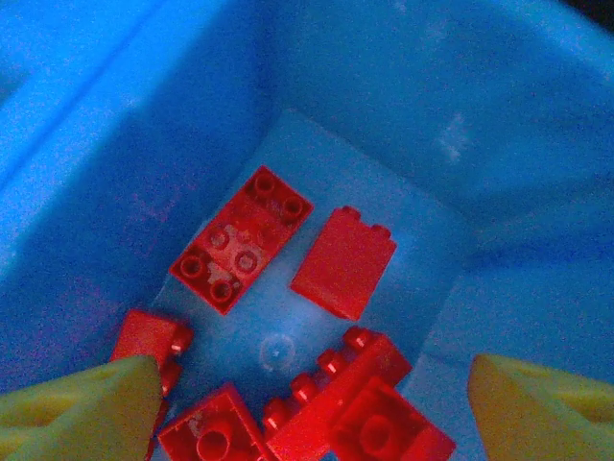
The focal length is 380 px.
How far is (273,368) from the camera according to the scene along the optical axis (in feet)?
0.58

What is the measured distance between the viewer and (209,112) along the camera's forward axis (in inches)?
4.51

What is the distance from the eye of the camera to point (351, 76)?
0.15 meters

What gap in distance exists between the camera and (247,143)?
169mm

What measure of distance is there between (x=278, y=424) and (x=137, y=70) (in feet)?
0.42

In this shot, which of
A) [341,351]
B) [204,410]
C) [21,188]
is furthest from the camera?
[341,351]

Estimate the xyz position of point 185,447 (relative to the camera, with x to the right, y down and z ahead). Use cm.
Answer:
(-4.9, 8.4, 14.7)

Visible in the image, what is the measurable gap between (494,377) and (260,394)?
0.12 m

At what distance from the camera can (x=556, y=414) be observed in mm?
62

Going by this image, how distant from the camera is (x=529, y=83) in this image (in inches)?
4.20

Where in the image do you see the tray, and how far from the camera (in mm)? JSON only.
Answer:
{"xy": [460, 115], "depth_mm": 131}

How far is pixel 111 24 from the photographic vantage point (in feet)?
0.27

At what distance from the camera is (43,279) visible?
8.4 centimetres

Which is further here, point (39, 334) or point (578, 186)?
point (578, 186)

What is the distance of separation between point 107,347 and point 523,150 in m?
0.17

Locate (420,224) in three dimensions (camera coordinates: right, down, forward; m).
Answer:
(0.059, -0.005, 0.198)

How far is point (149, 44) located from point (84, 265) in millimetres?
57

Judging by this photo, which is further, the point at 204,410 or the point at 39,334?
the point at 204,410
